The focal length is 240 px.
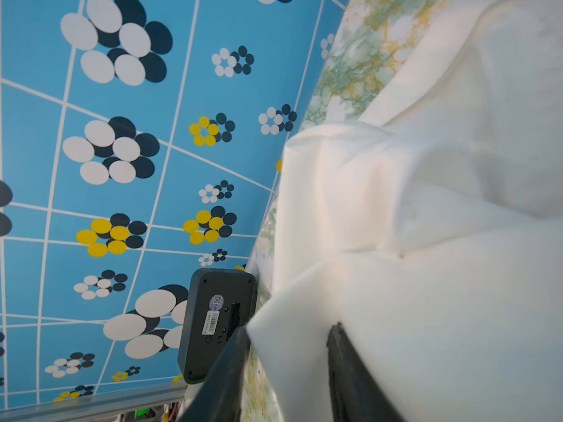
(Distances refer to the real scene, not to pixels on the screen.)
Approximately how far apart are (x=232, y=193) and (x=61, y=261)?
305mm

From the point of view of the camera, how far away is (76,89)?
0.312m

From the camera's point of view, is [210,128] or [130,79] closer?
[130,79]

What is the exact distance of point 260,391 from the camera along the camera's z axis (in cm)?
34.7

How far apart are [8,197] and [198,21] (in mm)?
355

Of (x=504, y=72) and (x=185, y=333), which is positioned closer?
(x=504, y=72)

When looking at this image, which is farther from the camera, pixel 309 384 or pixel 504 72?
pixel 504 72

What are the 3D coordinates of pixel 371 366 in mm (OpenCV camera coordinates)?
(29, 47, 76)

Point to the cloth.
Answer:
(441, 219)

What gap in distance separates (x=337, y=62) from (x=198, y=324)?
15.74 inches

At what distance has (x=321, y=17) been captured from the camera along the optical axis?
378mm

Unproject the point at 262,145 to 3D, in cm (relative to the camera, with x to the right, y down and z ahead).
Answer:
(-3.4, -11.6, 44.2)

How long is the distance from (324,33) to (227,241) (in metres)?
0.410

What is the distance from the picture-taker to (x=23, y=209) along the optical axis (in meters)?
0.353

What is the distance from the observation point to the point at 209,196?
45.1 centimetres

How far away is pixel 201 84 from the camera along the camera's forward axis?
14.22 inches

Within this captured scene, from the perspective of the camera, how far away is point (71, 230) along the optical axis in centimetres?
39.1

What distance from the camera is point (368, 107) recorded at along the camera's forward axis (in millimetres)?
254
